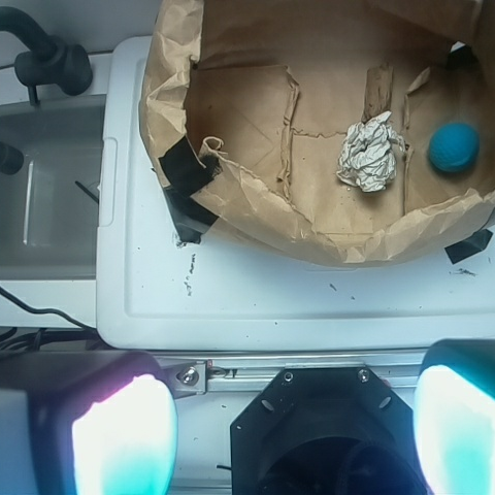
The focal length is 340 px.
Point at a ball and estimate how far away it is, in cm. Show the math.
Position in the image: (454, 145)
Edges: (429, 148), (479, 148)
Size in the image = 479 - 429 = 50 px
Physical size ≈ 4.0 cm
Distance = focal length · physical size / size in the image = 340 · 4.0 / 50 = 27.2 cm
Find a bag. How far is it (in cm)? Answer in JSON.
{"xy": [277, 206], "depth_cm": 17.9}
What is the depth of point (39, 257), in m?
0.306
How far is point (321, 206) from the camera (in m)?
0.296
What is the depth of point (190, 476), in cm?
27.9
